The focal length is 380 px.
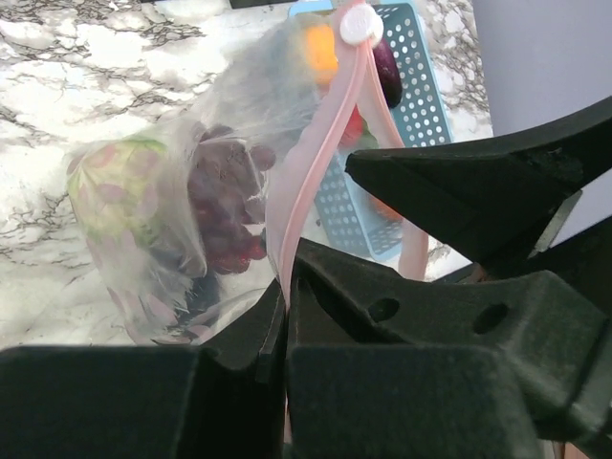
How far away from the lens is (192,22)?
0.410 m

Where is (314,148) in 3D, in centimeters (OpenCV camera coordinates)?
(0.2, -2.9, 12.7)

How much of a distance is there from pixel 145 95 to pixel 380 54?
0.959ft

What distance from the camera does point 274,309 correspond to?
0.103m

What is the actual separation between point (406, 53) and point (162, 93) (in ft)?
1.093

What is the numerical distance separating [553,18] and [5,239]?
84.0 centimetres

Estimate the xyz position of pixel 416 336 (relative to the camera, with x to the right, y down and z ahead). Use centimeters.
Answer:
(2.3, 2.2, 8.0)

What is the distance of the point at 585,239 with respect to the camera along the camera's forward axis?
9.6 centimetres

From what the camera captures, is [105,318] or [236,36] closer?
[105,318]

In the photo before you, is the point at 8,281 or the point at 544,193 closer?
the point at 544,193

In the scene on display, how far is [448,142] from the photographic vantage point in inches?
20.71

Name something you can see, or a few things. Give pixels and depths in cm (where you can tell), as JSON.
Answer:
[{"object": "thin pink closure strip", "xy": [321, 143], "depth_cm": 12.5}, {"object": "round green cabbage", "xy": [110, 192]}]

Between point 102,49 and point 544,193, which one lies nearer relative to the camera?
point 544,193

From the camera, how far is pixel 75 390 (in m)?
0.031

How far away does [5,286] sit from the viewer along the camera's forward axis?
0.314 m

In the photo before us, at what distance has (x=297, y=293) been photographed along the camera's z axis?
11.9 cm

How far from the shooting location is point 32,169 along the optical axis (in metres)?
0.327

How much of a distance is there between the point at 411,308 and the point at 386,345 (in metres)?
0.060
